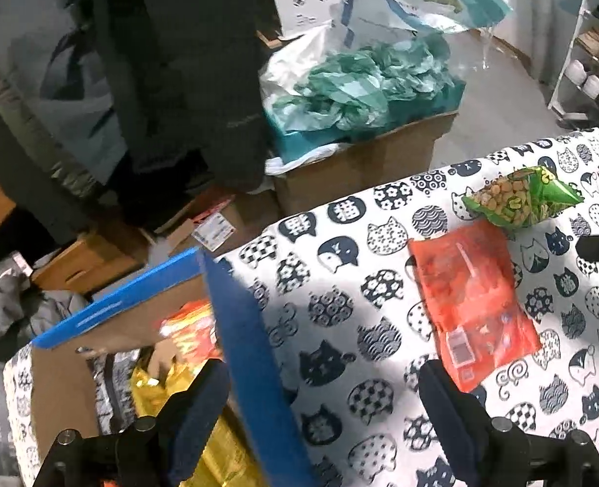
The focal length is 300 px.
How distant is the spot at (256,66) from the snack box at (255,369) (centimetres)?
35.0 cm.

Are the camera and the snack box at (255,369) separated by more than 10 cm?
Yes.

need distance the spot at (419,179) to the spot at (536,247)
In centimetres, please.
15.7 cm.

